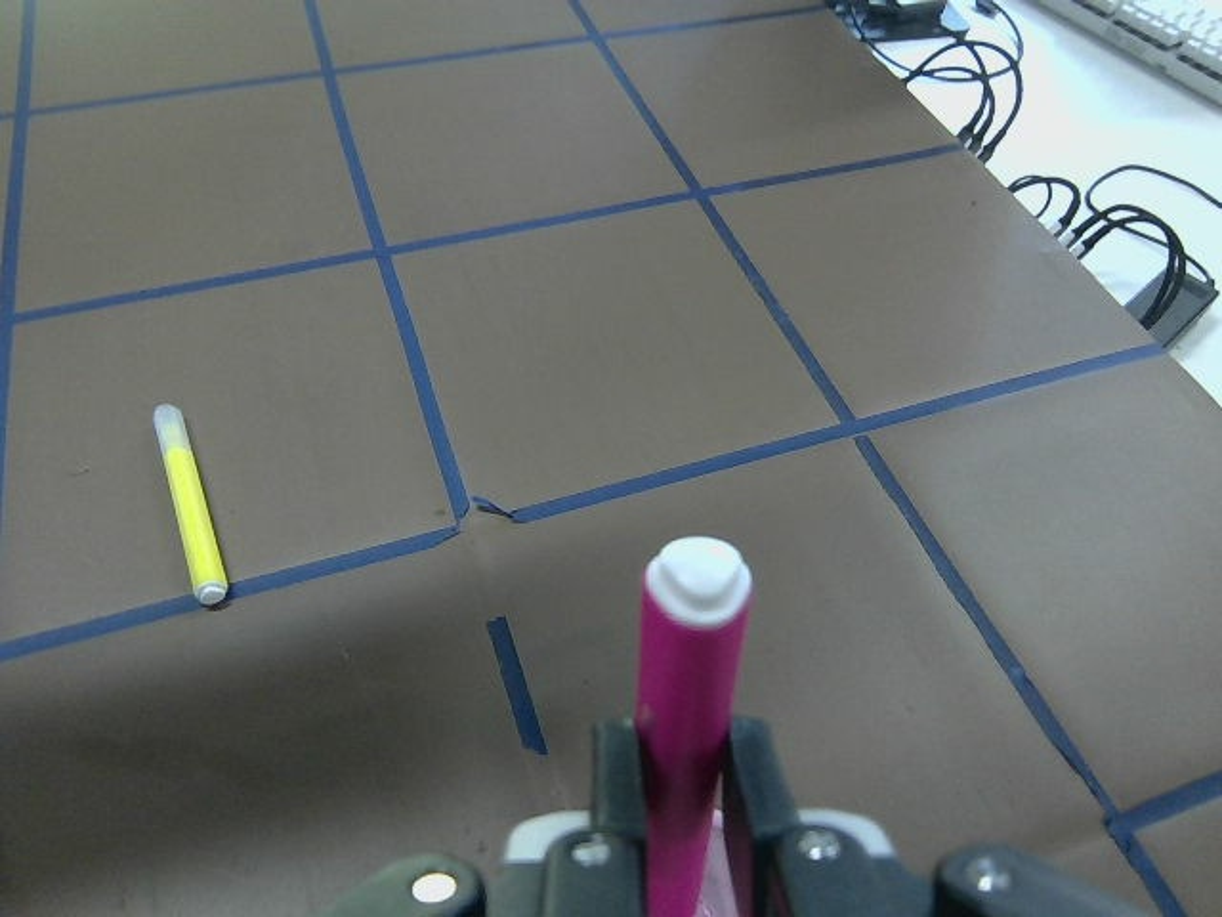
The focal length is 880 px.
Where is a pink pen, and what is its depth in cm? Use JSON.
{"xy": [697, 583], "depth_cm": 12.3}
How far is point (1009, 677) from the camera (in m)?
0.442
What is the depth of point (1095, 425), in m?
0.547
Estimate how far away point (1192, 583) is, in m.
0.480
